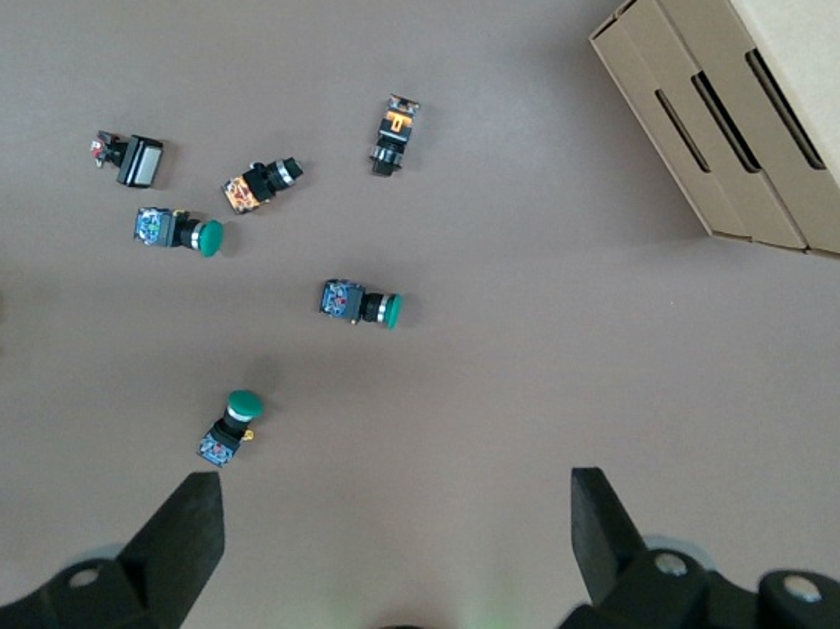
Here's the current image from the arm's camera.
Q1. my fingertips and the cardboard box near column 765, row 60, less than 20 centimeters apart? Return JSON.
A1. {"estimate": false}

